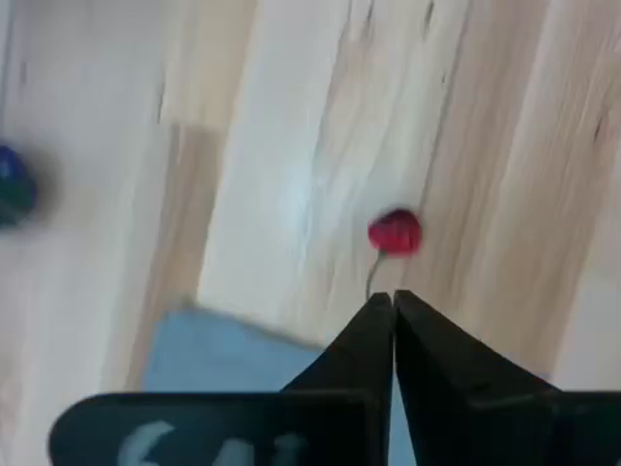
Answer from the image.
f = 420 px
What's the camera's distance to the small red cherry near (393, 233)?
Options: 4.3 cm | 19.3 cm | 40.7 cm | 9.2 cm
19.3 cm

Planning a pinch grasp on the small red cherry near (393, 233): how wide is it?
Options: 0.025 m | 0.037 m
0.025 m

